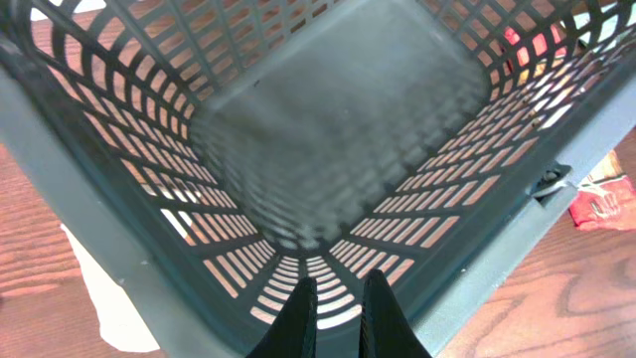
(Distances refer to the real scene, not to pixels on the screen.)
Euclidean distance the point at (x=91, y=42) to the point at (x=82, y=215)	16 cm
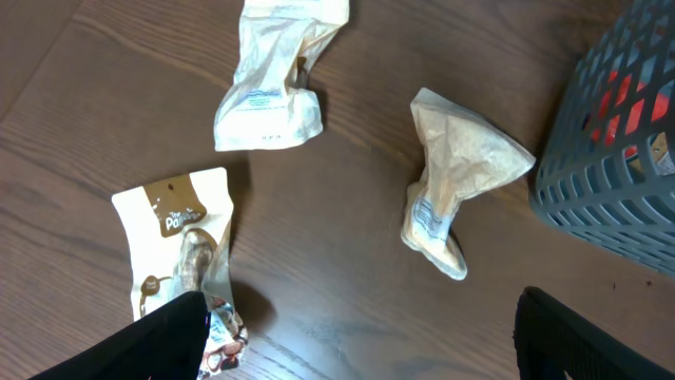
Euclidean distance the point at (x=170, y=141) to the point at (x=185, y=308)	40 cm
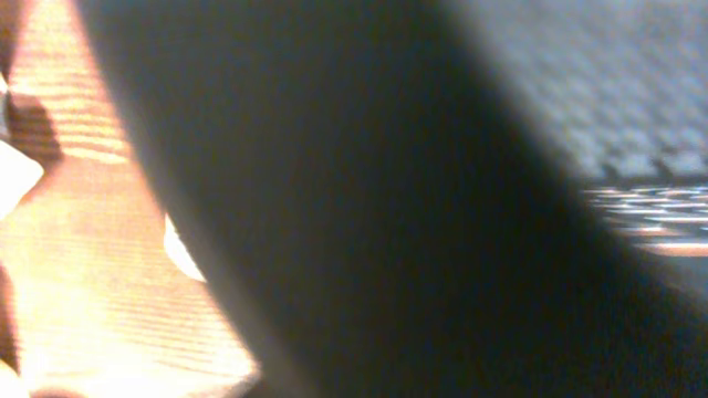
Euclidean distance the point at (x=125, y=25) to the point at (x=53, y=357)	29 cm
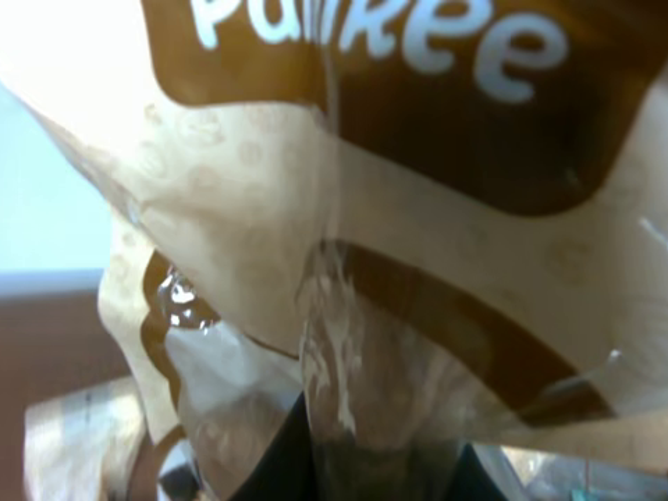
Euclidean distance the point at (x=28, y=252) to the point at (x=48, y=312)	10 cm
